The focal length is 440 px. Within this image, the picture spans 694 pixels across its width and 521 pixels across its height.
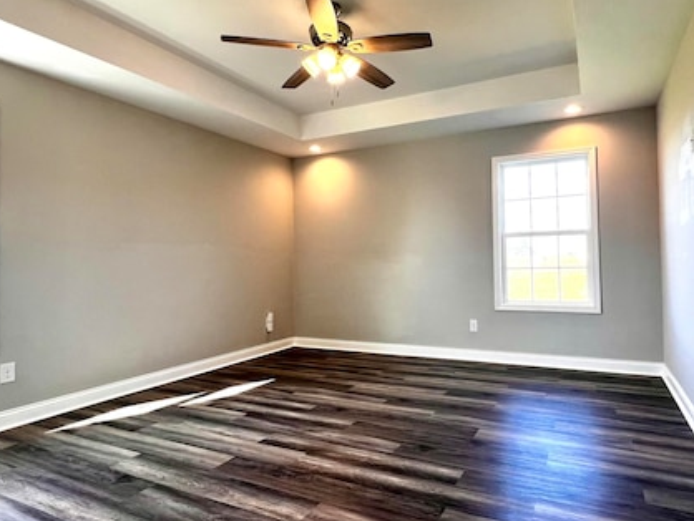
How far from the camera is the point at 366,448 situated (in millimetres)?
2538

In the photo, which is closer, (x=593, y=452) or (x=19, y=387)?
(x=593, y=452)

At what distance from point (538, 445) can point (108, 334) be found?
11.1 feet

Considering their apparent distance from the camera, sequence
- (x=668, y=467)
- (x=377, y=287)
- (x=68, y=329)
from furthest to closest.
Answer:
(x=377, y=287) → (x=68, y=329) → (x=668, y=467)

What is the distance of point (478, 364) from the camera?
4382 mm

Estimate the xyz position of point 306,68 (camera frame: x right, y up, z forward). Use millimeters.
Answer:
(-246, 1291, 2967)

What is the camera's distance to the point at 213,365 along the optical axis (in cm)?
471

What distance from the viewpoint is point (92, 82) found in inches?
140

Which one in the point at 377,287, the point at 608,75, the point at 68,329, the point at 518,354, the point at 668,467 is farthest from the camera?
the point at 377,287

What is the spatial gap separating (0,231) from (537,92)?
4204mm

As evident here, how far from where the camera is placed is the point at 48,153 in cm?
350

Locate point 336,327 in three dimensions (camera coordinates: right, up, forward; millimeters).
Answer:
(-83, -832, 5491)

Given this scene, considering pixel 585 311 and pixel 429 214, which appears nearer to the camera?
pixel 585 311

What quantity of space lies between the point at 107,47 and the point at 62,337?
2131 mm

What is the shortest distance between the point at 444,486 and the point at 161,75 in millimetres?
3469

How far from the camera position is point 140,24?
3.22m

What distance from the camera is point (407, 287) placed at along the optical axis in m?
4.97

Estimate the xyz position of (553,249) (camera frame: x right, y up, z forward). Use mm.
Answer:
(2119, 109, 4179)

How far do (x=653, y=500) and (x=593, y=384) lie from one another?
1.87 m

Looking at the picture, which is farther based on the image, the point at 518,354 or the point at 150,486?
the point at 518,354

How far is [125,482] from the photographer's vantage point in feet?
7.67

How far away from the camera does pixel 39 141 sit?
11.3 feet

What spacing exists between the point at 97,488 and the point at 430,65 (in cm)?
360
